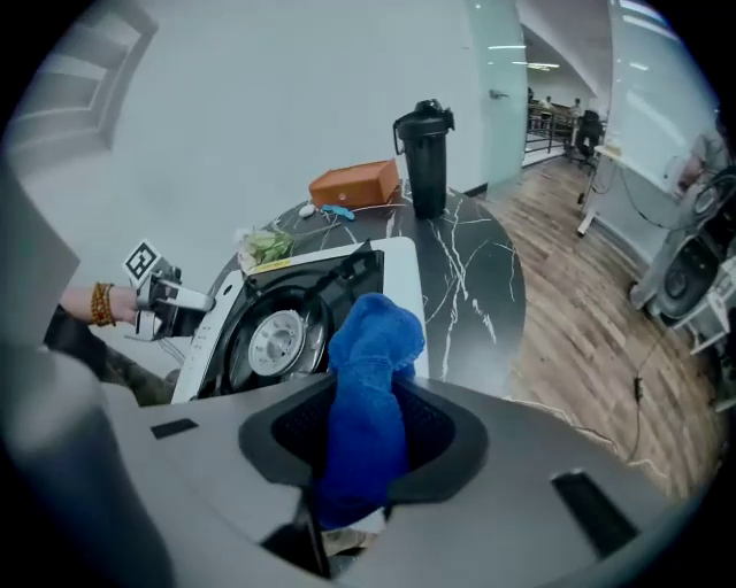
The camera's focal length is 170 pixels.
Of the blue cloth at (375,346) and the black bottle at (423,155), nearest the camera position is the blue cloth.
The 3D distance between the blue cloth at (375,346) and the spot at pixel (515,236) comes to one hundred seventy-two centimetres.
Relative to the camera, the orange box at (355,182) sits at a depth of forty-one centimetres.
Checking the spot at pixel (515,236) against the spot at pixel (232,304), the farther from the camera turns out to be the spot at pixel (515,236).
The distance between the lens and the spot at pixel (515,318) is eighteen centimetres.
